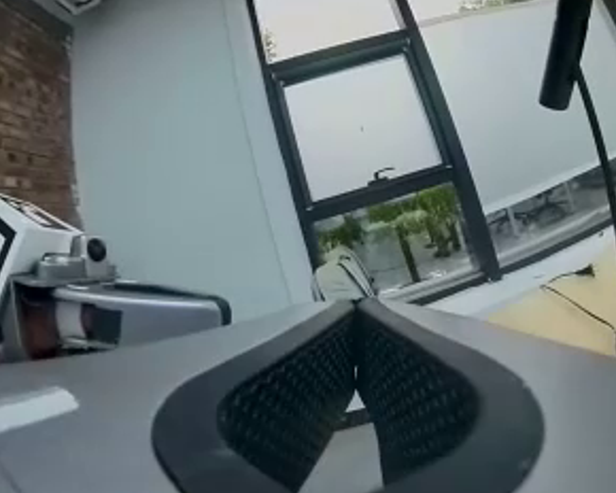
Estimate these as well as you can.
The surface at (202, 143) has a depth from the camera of 151 cm.
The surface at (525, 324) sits 55 cm from the camera.
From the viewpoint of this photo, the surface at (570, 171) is 158 cm away.
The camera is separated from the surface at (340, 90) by 167 cm.
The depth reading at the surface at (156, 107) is 152 cm.
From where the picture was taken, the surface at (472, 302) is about 156 cm away.
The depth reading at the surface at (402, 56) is 159 cm.
